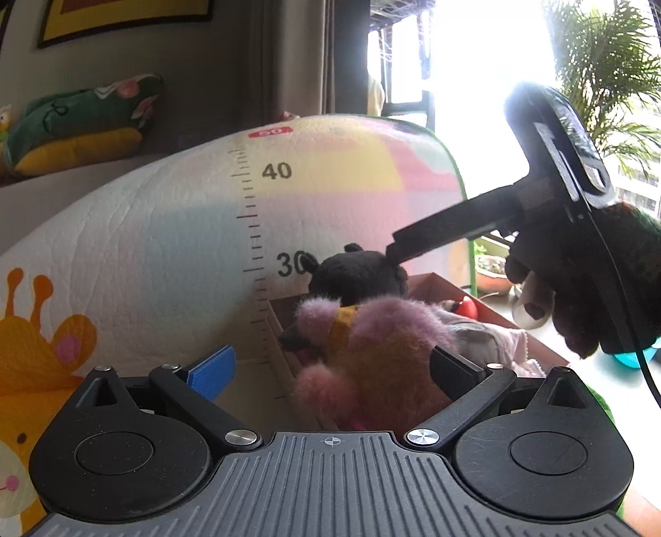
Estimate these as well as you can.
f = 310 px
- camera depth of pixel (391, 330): 16.6 centimeters
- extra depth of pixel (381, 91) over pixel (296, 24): 81.3 centimeters
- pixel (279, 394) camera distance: 25.5 centimeters
